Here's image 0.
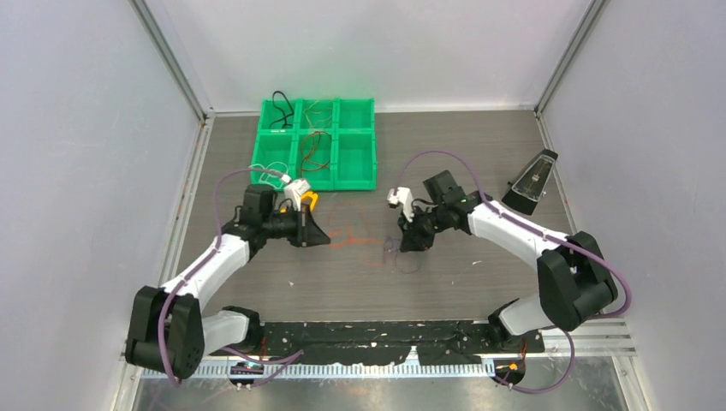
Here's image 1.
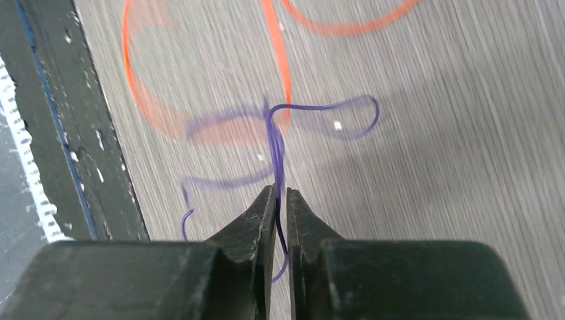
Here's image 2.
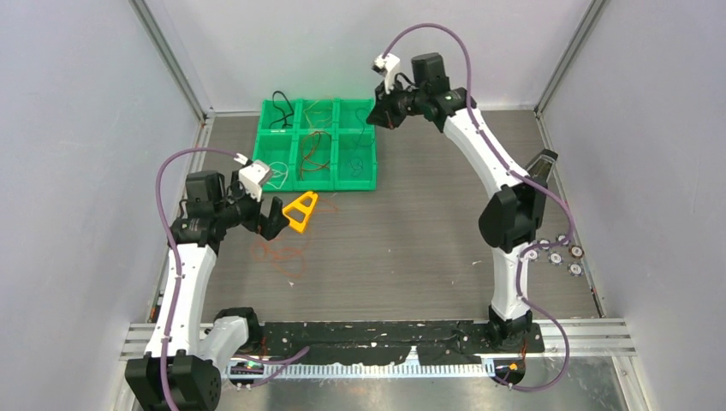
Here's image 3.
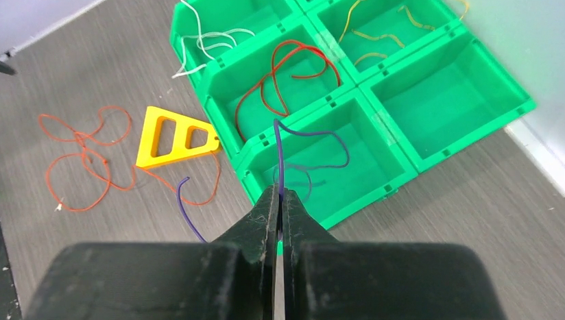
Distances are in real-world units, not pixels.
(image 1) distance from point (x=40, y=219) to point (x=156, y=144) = 16.9 cm
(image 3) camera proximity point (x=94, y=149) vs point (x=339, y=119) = point (x=339, y=119)
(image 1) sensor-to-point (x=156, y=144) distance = 25.6 cm
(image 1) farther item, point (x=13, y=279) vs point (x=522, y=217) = point (x=13, y=279)
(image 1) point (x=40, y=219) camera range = 30.7 cm
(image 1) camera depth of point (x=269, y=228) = 9.7 cm
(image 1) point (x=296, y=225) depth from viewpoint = 9.5 cm
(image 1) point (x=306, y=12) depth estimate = 20.4 cm
